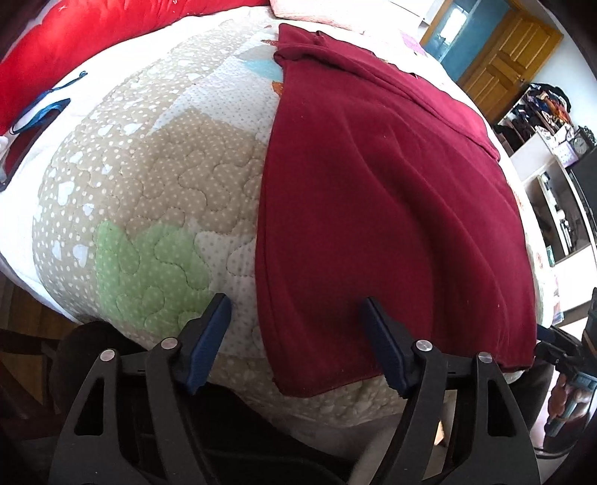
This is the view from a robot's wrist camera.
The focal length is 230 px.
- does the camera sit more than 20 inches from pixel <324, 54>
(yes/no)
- No.
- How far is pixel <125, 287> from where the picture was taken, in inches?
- About 3.9 inches.
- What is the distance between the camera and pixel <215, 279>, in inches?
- About 4.7 inches.
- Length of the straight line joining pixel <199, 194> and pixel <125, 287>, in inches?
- About 2.8 inches.
